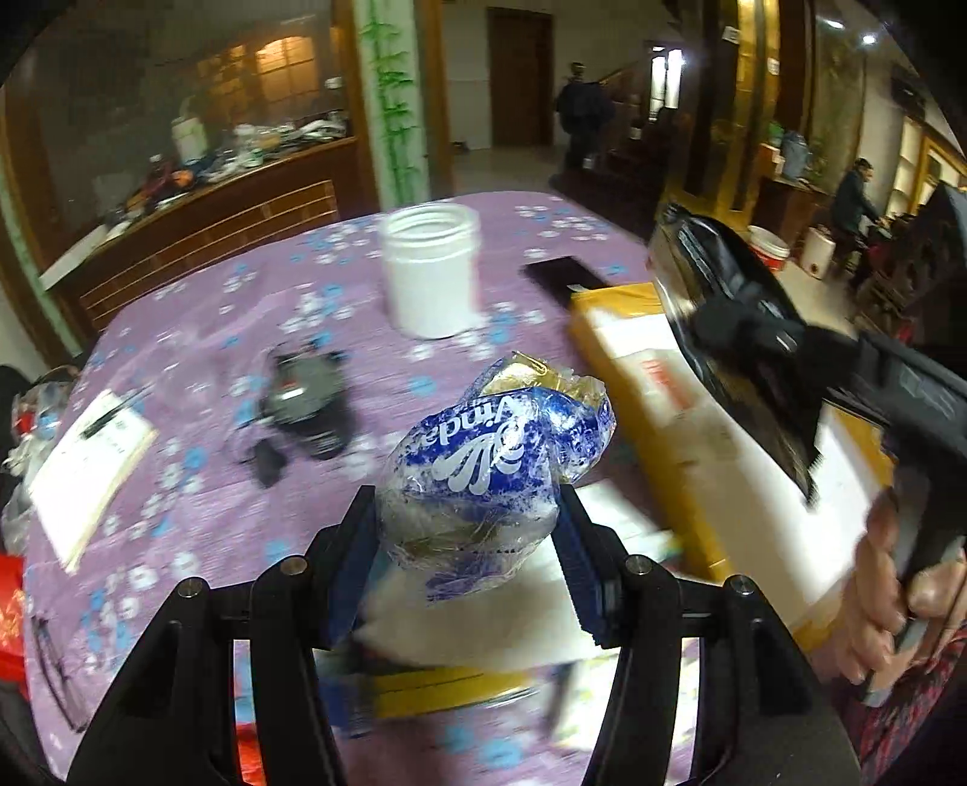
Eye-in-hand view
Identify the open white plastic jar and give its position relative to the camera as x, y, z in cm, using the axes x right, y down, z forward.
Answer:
(-2.5, -10.0, 29.0)
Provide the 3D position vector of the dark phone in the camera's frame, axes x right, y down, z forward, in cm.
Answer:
(11.3, -13.7, 40.0)
